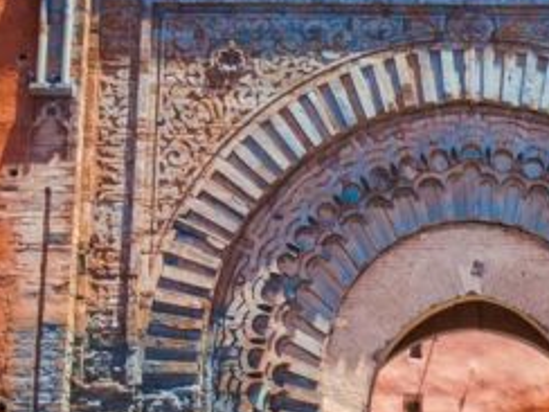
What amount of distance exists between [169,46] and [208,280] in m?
2.02

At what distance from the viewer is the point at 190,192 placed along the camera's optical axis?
1305 centimetres

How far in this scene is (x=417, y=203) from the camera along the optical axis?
1306cm

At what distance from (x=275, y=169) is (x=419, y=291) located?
154 cm

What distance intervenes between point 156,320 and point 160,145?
4.73 ft

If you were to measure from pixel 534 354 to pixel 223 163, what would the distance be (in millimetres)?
12451

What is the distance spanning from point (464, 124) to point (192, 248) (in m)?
2.45

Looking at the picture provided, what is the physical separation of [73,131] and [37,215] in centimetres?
72

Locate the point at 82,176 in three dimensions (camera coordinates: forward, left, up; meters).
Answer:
(13.05, 1.53, 0.24)

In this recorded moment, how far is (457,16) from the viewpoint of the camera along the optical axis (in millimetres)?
13198

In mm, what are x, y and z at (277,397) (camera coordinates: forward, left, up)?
(12836, -33, -1533)

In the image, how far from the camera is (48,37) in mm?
13199

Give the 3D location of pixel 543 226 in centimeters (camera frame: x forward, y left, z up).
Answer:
(1288, -220, -17)

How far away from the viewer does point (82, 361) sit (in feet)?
42.2

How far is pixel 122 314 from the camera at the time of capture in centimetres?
1294

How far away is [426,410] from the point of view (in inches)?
945

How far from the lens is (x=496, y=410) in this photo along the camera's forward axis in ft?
78.9

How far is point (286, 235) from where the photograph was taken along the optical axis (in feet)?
42.8
